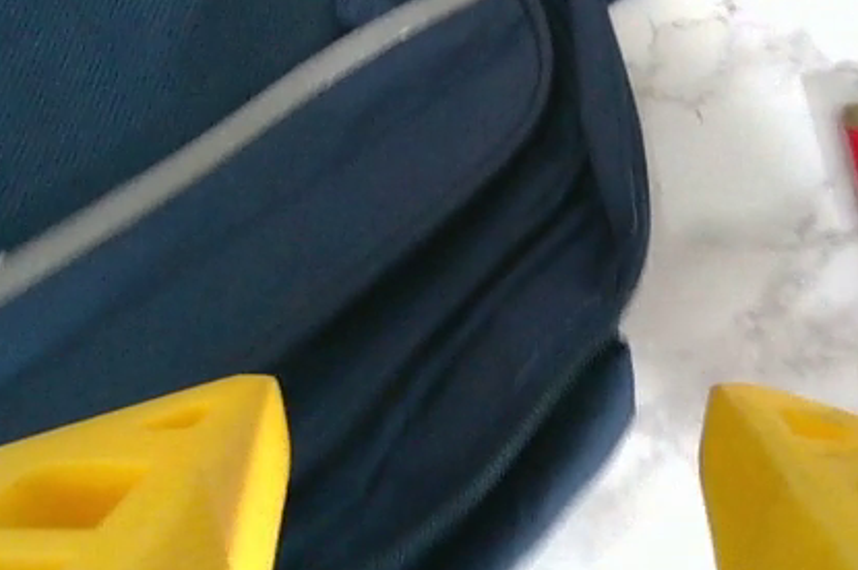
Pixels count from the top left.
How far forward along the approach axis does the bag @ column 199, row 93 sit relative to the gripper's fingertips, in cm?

about 14.3 centimetres

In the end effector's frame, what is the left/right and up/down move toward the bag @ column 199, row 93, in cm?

left: 8.6 centimetres; down: 2.2 centimetres

